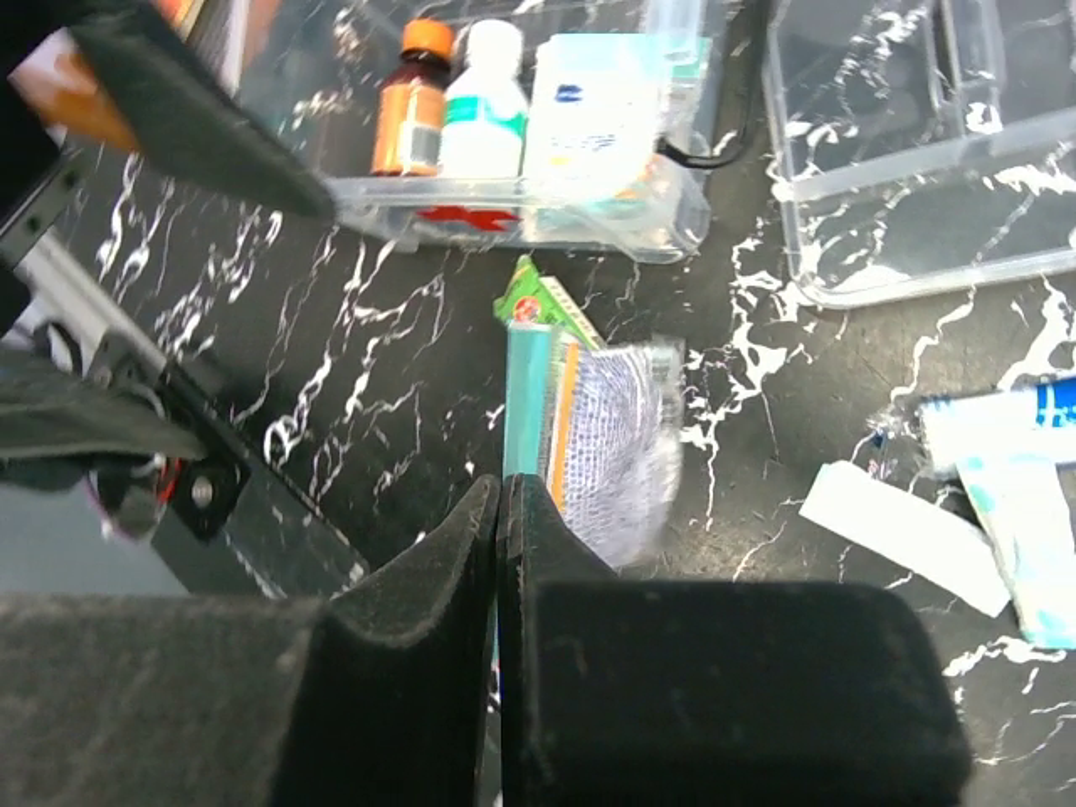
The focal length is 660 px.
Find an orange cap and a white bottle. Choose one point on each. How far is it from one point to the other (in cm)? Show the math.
Orange cap: at (424, 34), depth ≈ 36.8 cm
White bottle: at (483, 130), depth ≈ 34.1 cm
Gap in the image plane ≈ 7.5 cm
Depth gap = 36.8 - 34.1 = 2.7 cm
Total distance = sqrt(gap in the image plane^2 + depth gap^2) = sqrt(7.5^2 + 2.7^2) = 8.0 cm
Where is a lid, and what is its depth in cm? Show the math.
Position in the image: (495, 41)
Edge pixels: (468, 39), (521, 49)
Size in pixels = sqrt((521 - 468)^2 + (49 - 39)^2) = 54 px
Real size ≈ 2.9 cm
Depth = focal length * real size / size in pixels = 660 * 2.9 / 54 = 35.4 cm
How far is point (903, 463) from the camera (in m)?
0.284
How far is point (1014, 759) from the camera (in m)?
0.272
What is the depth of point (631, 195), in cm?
24.7
